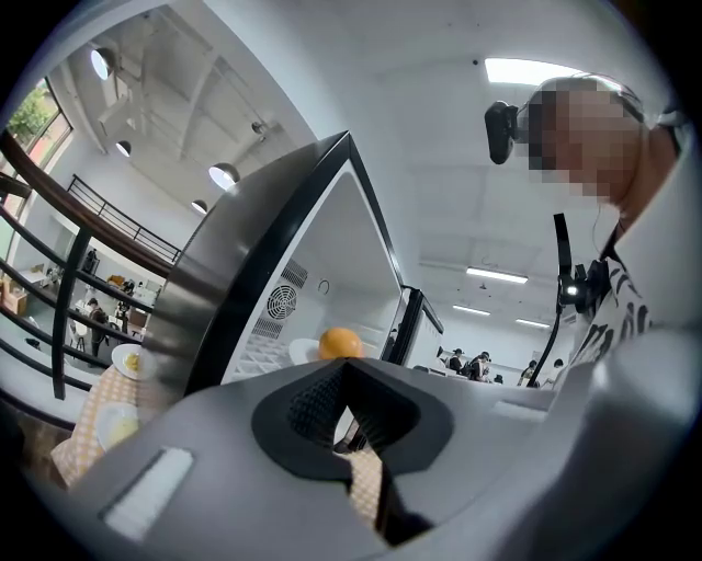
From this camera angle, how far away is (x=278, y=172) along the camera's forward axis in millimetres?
171

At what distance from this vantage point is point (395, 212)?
288.8cm

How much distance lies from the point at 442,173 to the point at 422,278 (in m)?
4.098

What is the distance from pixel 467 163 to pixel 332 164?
3.599 metres

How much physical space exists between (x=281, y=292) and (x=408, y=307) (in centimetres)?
38.0

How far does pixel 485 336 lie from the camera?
18.435 feet

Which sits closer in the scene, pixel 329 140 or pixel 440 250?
pixel 329 140

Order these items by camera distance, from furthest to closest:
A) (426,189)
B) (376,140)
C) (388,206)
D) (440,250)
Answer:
(440,250)
(426,189)
(388,206)
(376,140)

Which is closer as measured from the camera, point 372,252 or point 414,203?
point 372,252

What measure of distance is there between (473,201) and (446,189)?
0.635m

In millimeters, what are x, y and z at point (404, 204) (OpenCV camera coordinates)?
(1146, -1568, 3172)

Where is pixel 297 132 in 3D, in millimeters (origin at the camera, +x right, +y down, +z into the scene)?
(-454, -1311, 1141)

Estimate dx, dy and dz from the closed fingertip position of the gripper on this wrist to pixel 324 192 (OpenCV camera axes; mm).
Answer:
(-32, -136, 35)

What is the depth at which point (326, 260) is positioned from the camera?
0.449m

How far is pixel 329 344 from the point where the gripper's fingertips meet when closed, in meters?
0.154

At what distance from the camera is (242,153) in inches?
114.11

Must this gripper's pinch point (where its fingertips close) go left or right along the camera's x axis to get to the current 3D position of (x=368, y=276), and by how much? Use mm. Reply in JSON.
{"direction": "right", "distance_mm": 45}

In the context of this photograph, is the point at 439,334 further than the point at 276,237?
Yes

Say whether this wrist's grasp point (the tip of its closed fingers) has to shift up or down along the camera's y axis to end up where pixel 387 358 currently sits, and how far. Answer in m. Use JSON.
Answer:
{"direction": "down", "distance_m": 0.185}

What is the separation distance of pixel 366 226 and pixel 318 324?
408 millimetres

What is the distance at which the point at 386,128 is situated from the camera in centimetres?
208.9

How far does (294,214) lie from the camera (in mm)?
125

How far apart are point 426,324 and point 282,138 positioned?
3798 millimetres

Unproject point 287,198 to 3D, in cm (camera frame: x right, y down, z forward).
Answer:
(-4.8, -6.4, 11.9)

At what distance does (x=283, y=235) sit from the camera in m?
0.121

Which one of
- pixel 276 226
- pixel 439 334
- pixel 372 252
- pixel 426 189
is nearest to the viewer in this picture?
pixel 276 226

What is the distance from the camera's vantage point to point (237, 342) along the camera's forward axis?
0.102 meters
